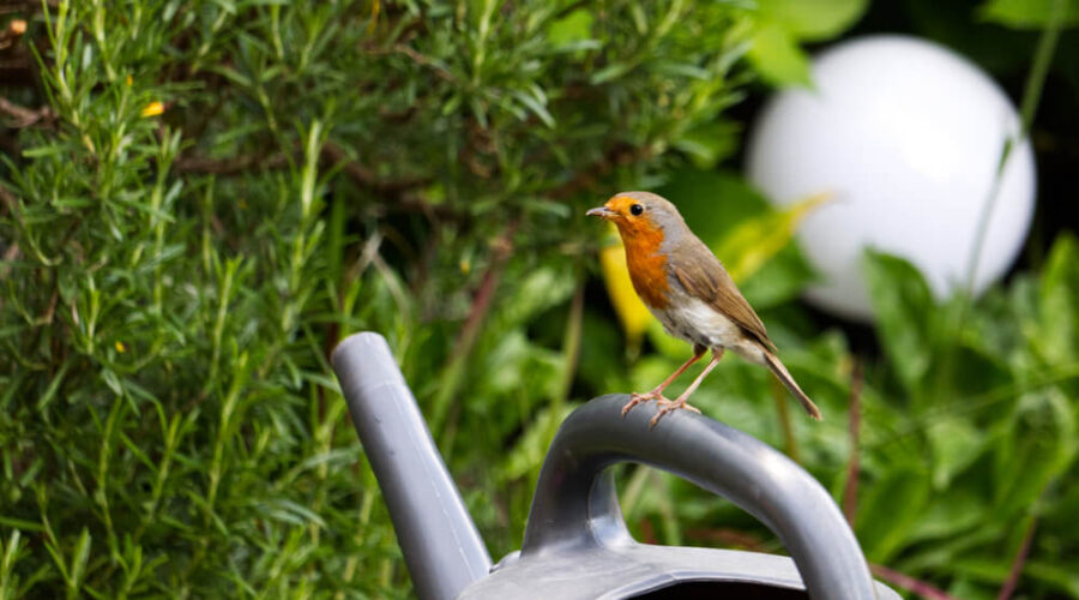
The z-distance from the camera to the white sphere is 161.7 centimetres.
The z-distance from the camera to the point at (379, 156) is 116.3 centimetres.
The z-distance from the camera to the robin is 82.7 centimetres.
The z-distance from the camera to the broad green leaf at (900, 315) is 166.7 centimetres.
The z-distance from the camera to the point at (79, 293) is 93.1 centimetres.
